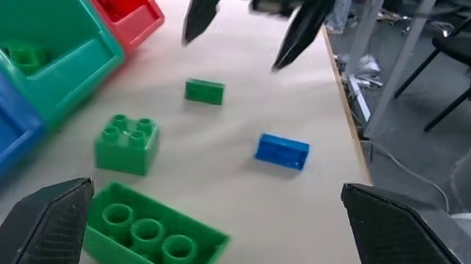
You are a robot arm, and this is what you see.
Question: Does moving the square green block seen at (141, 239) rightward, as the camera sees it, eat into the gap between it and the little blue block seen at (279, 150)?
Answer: Yes.

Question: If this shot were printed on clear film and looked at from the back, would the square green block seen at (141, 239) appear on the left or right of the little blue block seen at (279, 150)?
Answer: Right.

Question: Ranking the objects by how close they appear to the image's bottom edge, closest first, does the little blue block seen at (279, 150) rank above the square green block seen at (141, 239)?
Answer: No.

